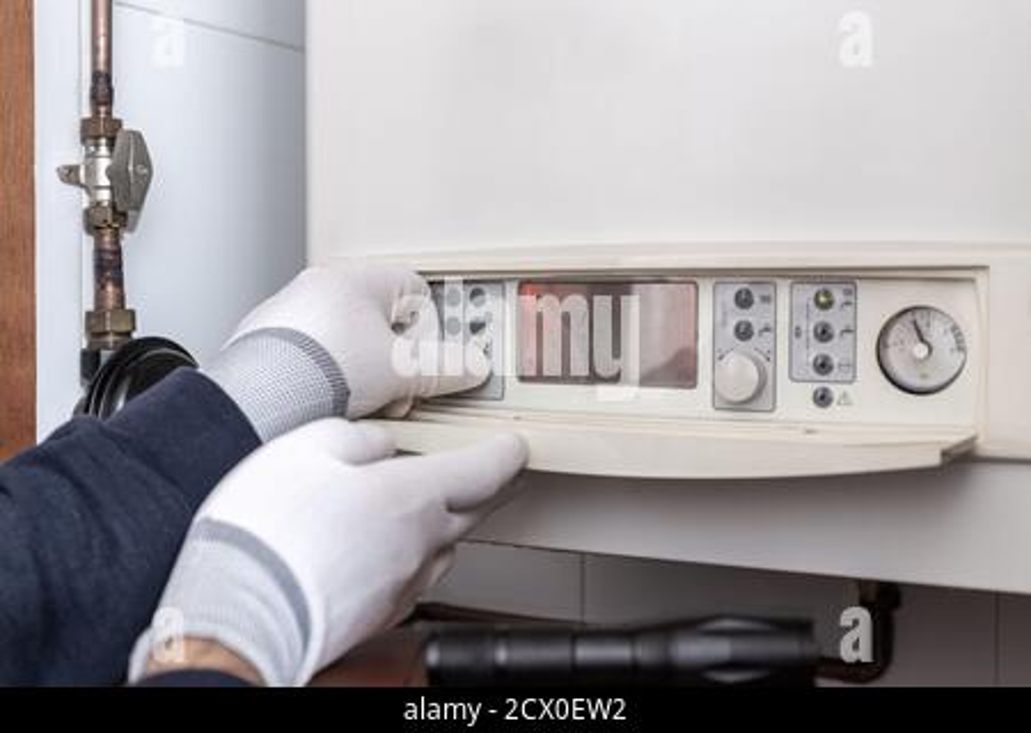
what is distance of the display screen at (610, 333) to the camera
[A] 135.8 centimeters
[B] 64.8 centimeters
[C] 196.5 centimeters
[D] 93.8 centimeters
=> D
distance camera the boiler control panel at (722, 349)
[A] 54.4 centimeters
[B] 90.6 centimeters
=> B
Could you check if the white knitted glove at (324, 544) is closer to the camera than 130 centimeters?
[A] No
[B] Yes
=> B
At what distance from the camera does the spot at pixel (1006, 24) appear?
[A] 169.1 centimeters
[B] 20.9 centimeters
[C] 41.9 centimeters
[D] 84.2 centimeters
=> D
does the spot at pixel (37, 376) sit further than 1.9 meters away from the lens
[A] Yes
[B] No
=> B
